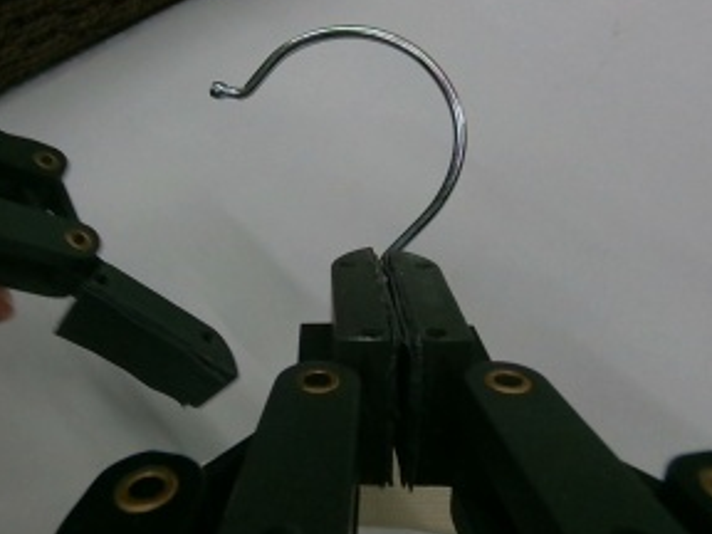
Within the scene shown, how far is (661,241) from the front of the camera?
8.12 inches

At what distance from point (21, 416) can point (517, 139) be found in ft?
0.72

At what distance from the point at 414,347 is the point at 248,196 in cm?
16.0

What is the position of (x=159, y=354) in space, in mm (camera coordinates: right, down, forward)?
(-46, 20, 123)

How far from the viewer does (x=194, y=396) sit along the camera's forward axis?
132 millimetres

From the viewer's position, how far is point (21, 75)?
26.1 centimetres

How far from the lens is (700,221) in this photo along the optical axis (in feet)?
0.69

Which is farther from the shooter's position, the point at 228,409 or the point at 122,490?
the point at 228,409

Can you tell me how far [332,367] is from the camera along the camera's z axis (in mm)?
73

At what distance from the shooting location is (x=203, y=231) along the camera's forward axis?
8.43 inches

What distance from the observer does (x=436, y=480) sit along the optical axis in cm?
8.2

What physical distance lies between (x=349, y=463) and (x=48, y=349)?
0.17 meters

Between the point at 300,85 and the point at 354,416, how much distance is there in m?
0.23

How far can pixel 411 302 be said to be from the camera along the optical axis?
8.7cm

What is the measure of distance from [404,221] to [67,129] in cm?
16.6

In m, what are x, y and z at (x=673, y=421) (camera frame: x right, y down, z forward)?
(0.098, 0.048, 0.169)

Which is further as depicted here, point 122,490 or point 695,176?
point 695,176

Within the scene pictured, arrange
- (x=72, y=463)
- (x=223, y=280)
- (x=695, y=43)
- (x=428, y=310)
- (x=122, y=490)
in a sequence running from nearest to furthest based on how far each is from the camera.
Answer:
1. (x=122, y=490)
2. (x=428, y=310)
3. (x=72, y=463)
4. (x=223, y=280)
5. (x=695, y=43)

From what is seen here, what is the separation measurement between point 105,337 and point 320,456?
82 millimetres

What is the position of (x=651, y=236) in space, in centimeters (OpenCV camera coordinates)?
(11.2, -1.2, 20.8)

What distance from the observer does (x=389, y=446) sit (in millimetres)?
80

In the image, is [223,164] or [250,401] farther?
[223,164]

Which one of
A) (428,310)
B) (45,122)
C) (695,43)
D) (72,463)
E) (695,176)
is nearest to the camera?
(428,310)
